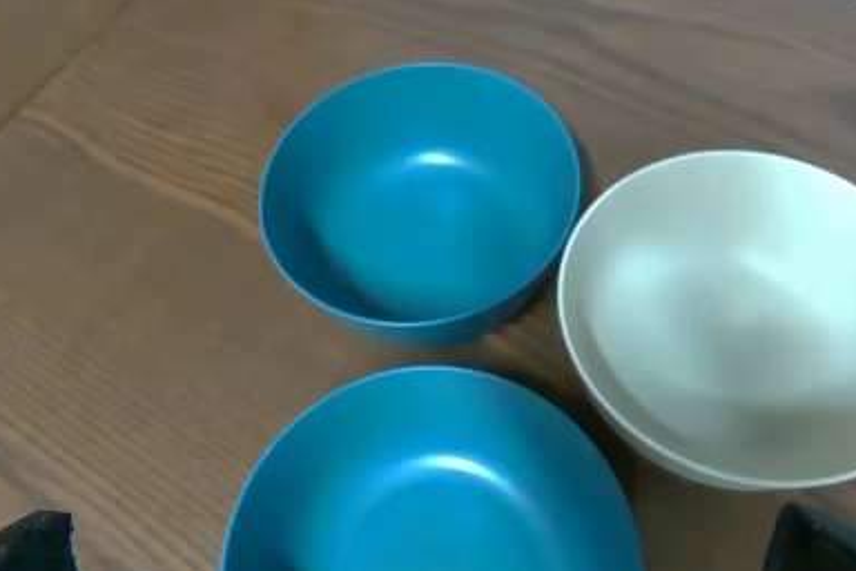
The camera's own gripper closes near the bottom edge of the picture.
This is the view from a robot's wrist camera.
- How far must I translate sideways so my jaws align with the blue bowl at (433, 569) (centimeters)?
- 1.3 cm to the right.
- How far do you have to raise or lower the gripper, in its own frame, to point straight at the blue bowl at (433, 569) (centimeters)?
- 19.4 cm down.
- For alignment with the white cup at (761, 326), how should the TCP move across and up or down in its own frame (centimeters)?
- 18.8 cm to the right / 11.3 cm down.
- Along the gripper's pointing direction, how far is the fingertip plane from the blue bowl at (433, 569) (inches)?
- About 6.9 in.
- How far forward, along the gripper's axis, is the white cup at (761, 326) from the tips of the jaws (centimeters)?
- About 26.5 cm.
